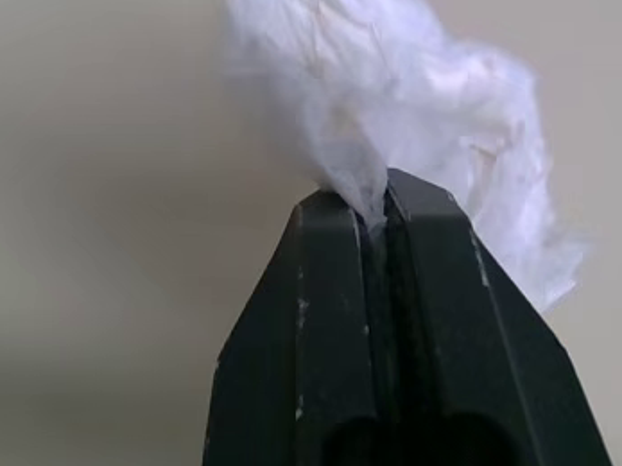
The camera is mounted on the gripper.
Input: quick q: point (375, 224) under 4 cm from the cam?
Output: nope
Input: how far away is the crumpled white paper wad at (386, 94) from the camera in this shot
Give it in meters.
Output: 0.098 m
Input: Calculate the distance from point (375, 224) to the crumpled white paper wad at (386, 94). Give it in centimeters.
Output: 2.7 cm
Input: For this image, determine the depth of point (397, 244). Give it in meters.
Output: 0.074 m
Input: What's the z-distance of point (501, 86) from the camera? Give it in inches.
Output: 4.6 in
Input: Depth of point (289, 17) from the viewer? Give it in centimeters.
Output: 9.8 cm
